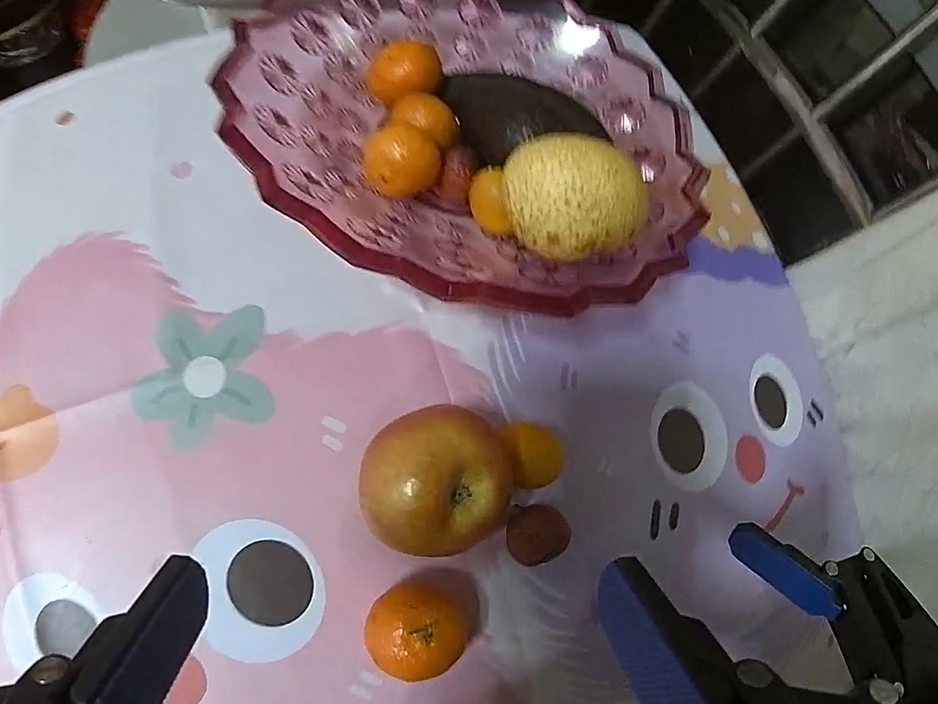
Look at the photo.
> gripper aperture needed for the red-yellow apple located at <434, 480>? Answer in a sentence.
The red-yellow apple located at <434, 480> is approximately 6.1cm in width.
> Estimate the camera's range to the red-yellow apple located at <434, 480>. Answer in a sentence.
The picture puts the red-yellow apple located at <434, 480> at a depth of 19.0cm.
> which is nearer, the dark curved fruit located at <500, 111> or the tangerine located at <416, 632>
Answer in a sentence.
Checking the dark curved fruit located at <500, 111> against the tangerine located at <416, 632>, the one with less depth is the tangerine.
